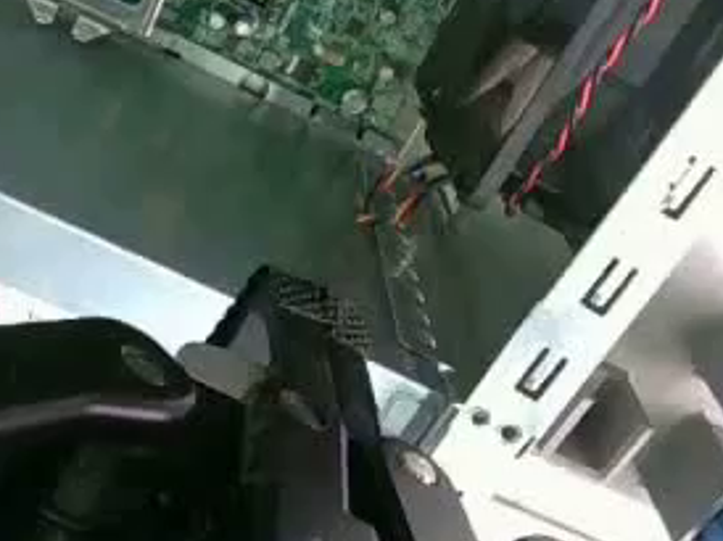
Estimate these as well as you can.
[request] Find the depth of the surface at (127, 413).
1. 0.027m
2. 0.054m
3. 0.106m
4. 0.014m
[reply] 3
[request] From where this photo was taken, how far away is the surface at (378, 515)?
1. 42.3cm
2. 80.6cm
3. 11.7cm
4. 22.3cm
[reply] 3
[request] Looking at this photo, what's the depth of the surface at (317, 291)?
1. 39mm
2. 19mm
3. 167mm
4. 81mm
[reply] 3
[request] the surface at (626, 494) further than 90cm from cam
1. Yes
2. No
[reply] 2
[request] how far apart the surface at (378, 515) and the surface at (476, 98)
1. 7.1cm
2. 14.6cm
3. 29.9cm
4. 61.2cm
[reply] 2
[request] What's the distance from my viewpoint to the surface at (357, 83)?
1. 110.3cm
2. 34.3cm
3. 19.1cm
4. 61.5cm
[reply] 2
